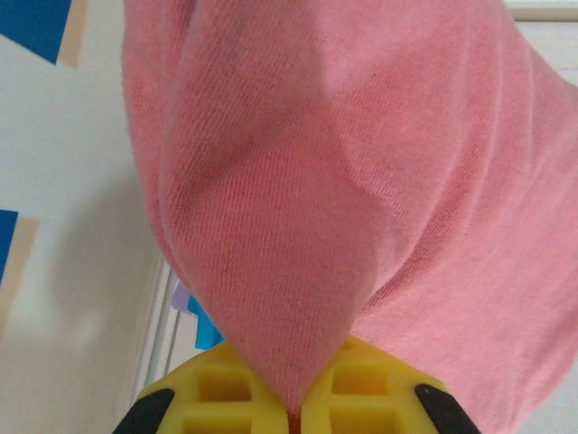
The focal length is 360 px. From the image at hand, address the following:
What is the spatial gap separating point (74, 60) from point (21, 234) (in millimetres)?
135

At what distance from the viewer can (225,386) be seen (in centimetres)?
6.9

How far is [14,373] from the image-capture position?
0.26 m

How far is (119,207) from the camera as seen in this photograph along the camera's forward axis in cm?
33.3

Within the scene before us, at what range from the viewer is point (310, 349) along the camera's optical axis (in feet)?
0.21

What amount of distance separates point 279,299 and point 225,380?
0.02 metres

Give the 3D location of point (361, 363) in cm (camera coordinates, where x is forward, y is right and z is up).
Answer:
(7.1, 1.4, -2.9)

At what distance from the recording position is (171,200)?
0.218 ft

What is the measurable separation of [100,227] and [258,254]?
29.8 cm

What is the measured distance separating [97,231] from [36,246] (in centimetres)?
5.5

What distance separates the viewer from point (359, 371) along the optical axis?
0.07 m

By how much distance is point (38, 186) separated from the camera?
0.840 feet

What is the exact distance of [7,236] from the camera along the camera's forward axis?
9.50 inches

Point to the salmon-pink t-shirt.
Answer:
[361,181]

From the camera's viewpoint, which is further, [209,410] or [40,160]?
[40,160]

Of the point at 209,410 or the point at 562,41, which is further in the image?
the point at 562,41

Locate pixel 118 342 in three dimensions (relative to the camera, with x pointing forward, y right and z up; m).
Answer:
(0.357, -0.173, -0.127)

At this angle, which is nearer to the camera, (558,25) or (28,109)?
(28,109)
